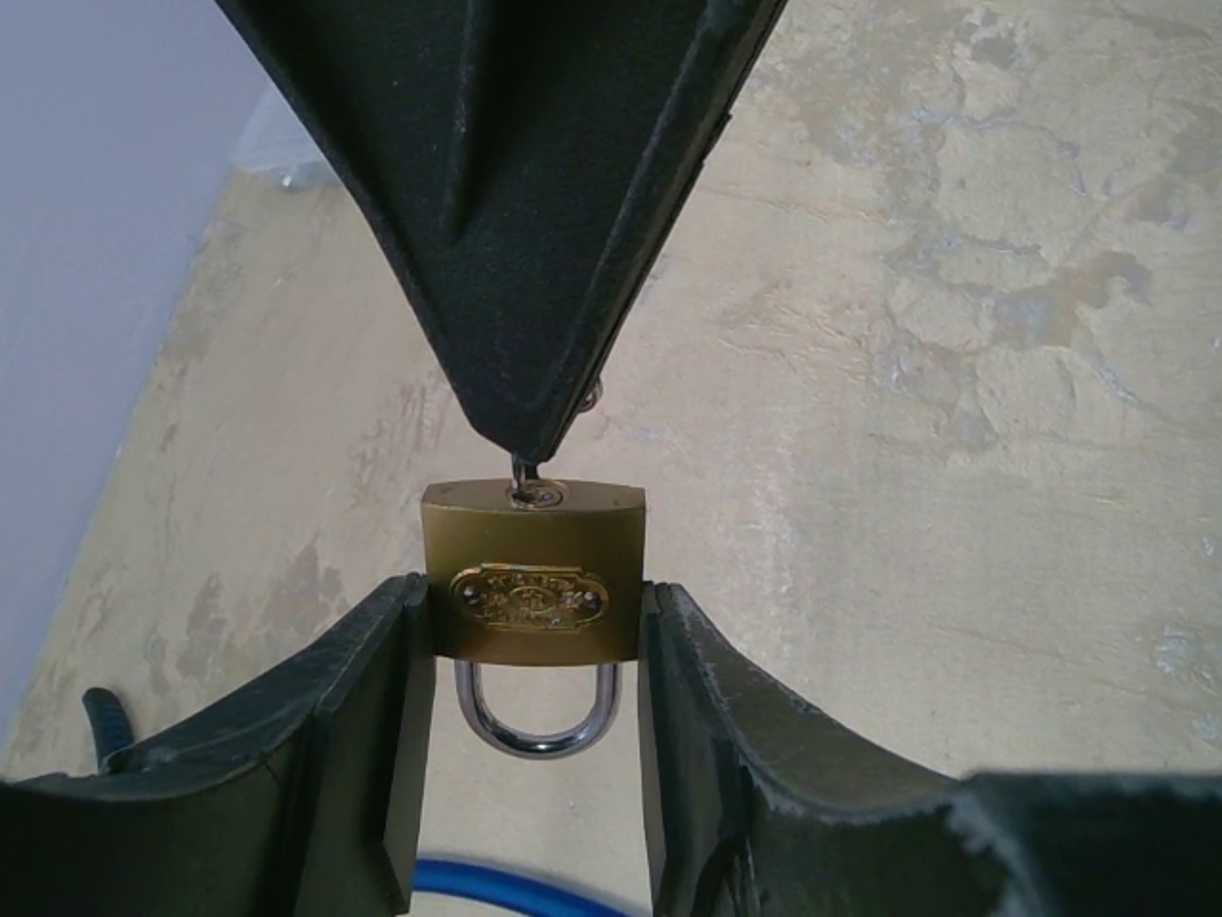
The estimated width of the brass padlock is 1.4 in.
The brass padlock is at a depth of 5.2 in.
